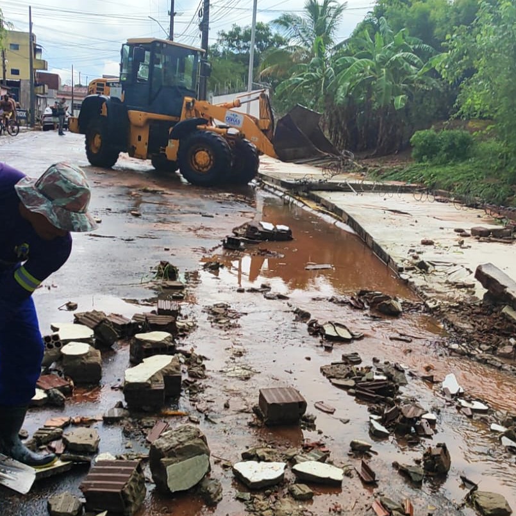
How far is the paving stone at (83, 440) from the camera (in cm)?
314.1
